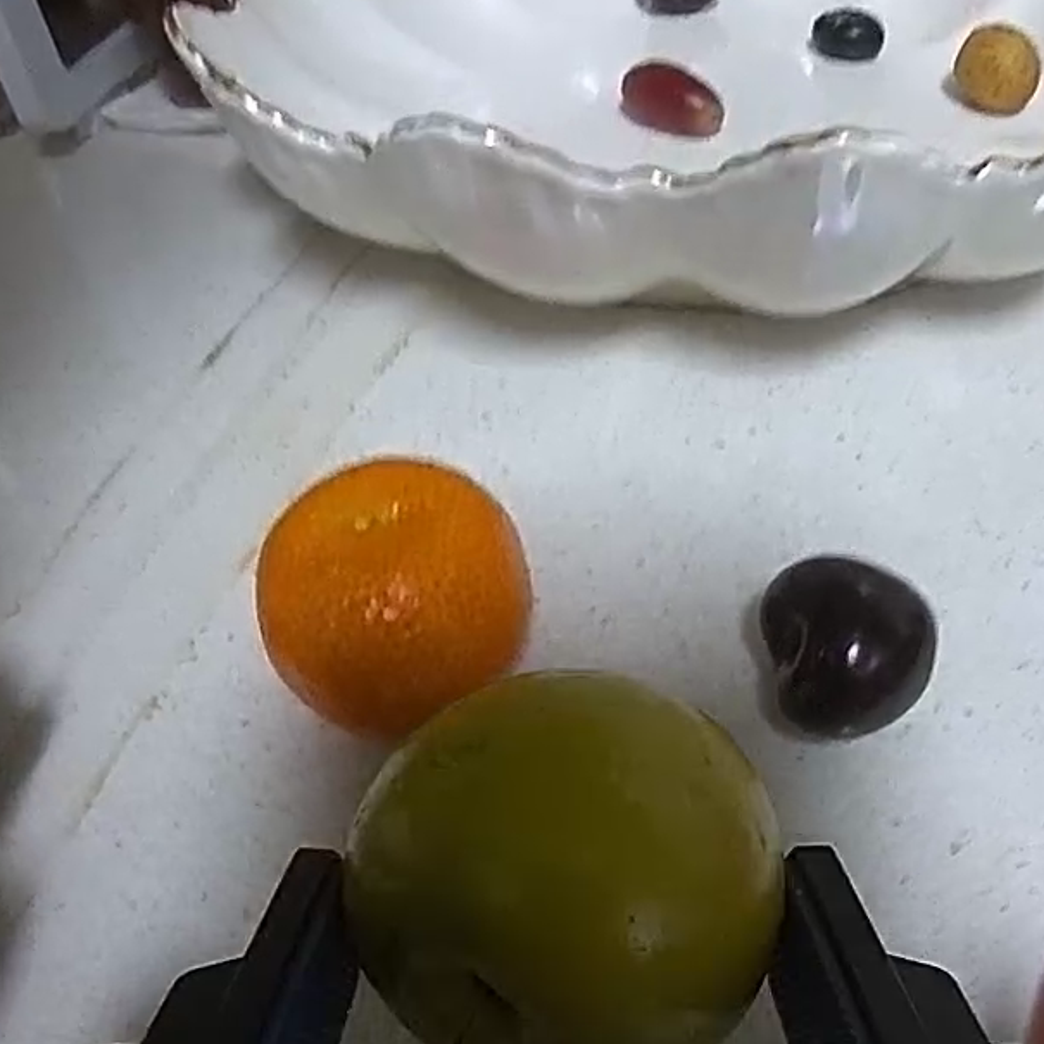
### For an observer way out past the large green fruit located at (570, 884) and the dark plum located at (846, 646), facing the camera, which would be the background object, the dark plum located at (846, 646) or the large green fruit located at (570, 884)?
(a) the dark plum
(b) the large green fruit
b

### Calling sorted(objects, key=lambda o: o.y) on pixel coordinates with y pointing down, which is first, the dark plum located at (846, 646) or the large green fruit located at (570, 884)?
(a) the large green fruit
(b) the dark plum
b

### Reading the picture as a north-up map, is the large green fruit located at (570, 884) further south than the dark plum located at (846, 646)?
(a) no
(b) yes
b

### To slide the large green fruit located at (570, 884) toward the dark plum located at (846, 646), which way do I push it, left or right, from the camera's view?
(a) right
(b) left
a

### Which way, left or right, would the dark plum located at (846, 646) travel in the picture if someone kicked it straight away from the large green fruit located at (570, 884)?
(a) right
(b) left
a

